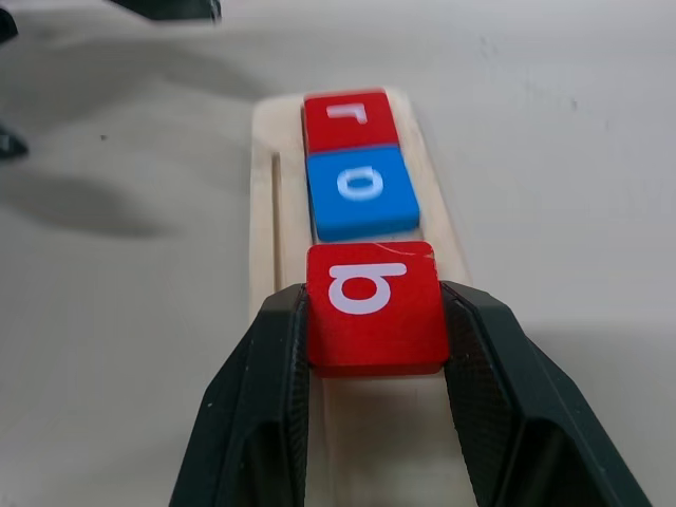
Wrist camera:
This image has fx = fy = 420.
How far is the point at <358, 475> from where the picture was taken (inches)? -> 3.6 inches
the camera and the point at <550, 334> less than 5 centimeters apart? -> no
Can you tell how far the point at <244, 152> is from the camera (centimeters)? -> 15.5 centimeters
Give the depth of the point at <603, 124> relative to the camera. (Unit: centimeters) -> 15.4 centimeters
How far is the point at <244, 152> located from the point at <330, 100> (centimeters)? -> 3.7 centimeters
